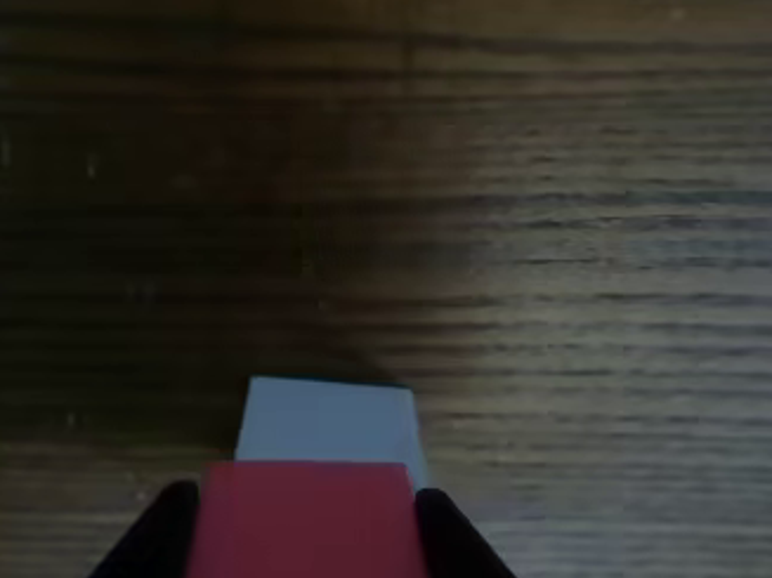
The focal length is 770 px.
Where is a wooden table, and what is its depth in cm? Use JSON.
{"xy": [624, 109], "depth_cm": 11.2}
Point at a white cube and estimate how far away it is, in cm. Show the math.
Location: (331, 421)
Edges: (244, 411), (419, 439)
Apparent size = √((419 - 244)² + (439 - 411)²) = 177 px
Actual size ≈ 2.7 cm
Distance from the camera = focal length × actual size / apparent size = 770 × 2.7 / 177 = 11.7 cm
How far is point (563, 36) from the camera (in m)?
0.109
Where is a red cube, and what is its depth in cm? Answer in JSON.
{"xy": [296, 539], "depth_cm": 8.2}
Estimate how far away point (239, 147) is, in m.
0.115
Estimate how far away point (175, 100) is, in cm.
11.3
